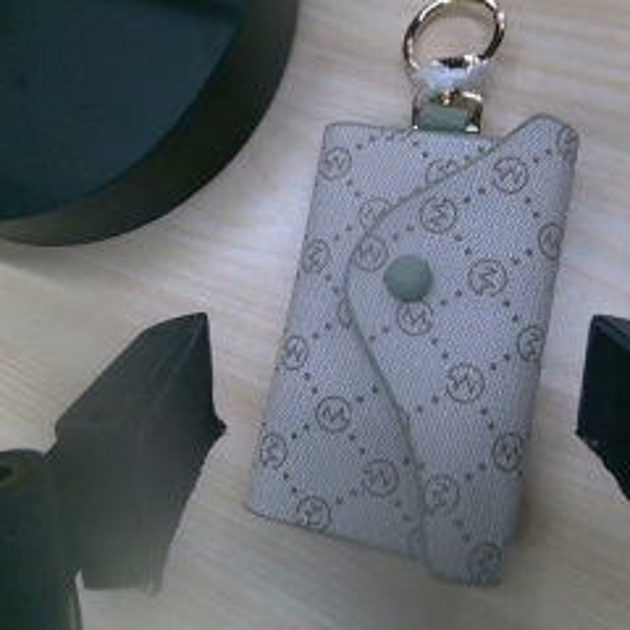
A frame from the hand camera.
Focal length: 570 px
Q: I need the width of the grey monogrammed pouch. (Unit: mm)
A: 60 millimeters or so.
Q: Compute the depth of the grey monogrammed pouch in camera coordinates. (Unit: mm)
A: The camera is 131 millimeters from the grey monogrammed pouch.
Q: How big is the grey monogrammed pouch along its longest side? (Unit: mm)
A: Somewhere around 99 millimeters.
